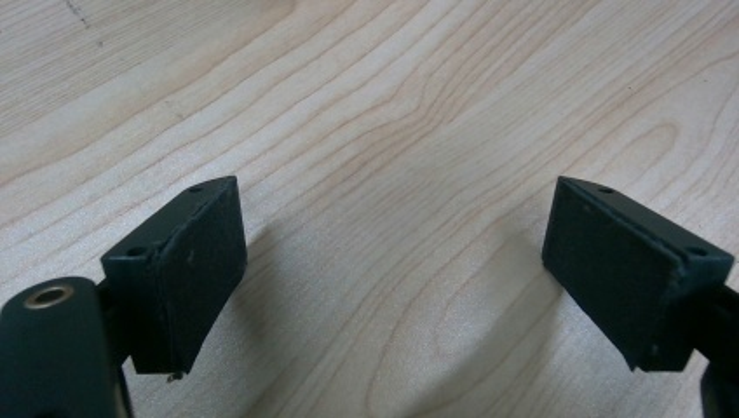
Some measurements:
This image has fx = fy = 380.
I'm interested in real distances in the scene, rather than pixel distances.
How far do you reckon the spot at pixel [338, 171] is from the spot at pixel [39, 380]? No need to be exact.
79 millimeters
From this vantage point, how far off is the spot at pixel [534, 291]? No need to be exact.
98 millimeters
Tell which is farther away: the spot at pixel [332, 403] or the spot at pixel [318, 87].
The spot at pixel [318, 87]
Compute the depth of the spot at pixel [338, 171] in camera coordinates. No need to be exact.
111 millimeters
